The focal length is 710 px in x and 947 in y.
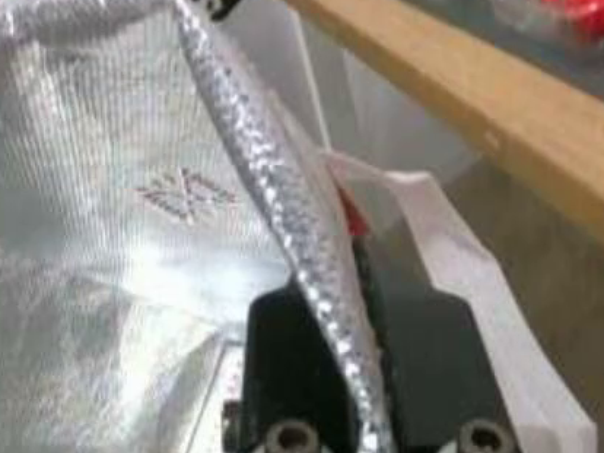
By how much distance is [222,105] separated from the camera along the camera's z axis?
0.430 feet

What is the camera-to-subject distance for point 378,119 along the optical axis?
5.051ft

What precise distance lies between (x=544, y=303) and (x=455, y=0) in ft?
3.049

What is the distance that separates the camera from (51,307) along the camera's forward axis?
0.651 feet

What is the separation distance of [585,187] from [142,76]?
7.72 inches

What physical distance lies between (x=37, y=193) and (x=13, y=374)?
0.045 metres

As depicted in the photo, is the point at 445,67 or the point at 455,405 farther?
the point at 445,67

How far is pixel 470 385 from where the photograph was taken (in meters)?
0.107

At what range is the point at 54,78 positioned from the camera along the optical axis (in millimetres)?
157

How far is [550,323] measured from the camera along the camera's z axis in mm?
1248

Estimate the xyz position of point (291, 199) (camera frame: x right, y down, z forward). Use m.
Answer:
(-0.002, -0.003, 0.117)

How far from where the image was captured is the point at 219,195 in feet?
0.550

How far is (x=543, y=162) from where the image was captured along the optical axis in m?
0.307

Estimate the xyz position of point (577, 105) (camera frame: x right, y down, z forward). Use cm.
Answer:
(12.3, -4.0, 32.0)

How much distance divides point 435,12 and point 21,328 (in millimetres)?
324

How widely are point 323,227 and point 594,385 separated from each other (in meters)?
1.136

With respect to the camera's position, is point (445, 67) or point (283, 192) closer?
point (283, 192)

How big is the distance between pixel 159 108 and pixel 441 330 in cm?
7.6

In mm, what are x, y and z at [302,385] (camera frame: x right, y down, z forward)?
(0, 18, 109)

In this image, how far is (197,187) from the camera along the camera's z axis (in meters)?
0.168
